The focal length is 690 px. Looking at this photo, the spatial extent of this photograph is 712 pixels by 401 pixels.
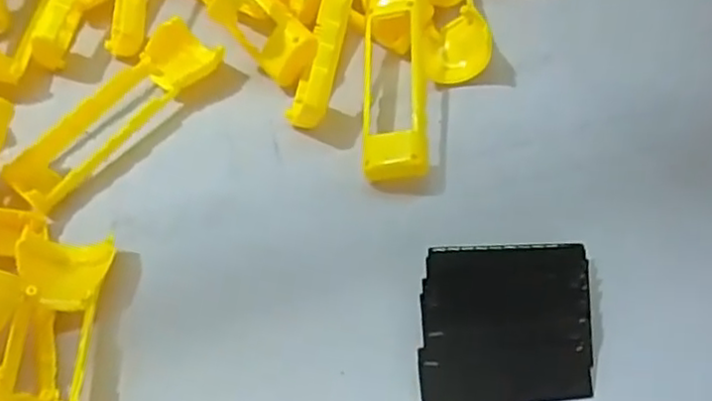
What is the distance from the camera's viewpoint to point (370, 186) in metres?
0.45

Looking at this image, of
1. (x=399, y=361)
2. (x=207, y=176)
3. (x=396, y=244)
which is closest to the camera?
(x=399, y=361)

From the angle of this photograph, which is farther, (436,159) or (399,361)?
(436,159)

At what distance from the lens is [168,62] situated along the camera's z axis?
1.632 ft

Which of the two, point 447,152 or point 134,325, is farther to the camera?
point 447,152

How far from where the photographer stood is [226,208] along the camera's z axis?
0.45 meters

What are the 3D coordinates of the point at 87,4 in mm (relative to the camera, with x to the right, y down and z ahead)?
(-206, -150, 539)

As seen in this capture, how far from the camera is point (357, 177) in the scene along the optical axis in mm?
450

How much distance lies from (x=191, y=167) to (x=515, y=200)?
21.6 cm

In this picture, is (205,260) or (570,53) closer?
(205,260)

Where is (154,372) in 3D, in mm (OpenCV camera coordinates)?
(-115, 98, 391)

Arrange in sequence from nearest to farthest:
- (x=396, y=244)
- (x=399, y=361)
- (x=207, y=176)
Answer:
(x=399, y=361)
(x=396, y=244)
(x=207, y=176)

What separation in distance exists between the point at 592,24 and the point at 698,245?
0.631 feet

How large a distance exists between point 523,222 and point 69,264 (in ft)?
0.91

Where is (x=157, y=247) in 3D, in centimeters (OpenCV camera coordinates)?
(-12.5, 3.0, 43.4)

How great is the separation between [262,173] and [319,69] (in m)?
0.08

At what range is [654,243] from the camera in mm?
408

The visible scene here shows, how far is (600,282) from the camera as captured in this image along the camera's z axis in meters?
0.40

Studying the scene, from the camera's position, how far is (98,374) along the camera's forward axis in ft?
1.29

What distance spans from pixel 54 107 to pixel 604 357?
0.41m

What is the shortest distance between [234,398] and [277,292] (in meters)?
0.07

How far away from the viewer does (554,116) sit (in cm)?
46.9

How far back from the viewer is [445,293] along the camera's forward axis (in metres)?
0.38
